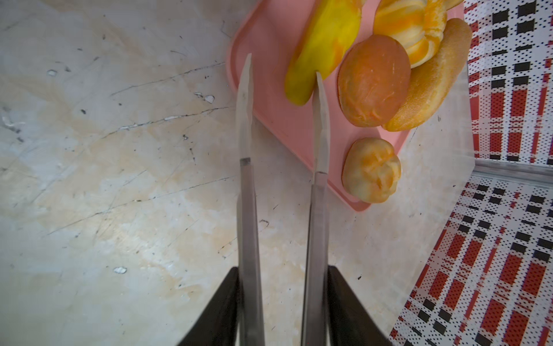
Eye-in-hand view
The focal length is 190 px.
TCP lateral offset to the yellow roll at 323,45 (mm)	39 right
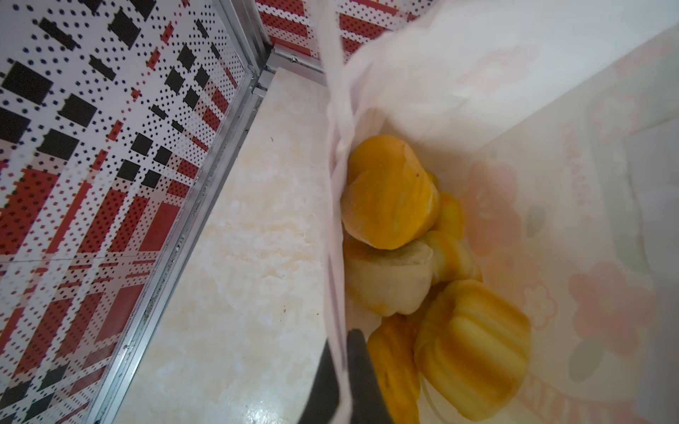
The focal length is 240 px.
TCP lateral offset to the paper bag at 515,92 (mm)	86 right
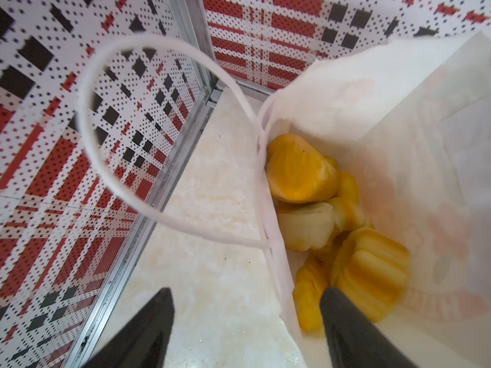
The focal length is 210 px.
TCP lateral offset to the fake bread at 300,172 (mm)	47 right
